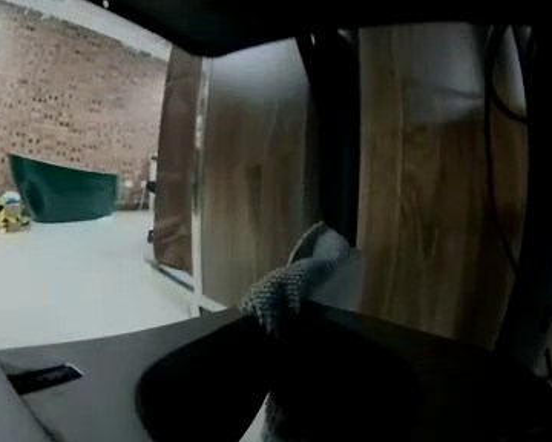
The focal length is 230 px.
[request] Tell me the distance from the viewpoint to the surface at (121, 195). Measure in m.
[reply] 3.39 m.
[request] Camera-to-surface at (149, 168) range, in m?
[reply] 3.72 m.
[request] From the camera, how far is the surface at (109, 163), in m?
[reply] 3.11 m.
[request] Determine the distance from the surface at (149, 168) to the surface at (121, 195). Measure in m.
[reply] 0.69 m.
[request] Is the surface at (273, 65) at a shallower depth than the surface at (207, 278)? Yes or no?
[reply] Yes.
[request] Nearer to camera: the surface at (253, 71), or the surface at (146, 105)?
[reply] The surface at (253, 71).
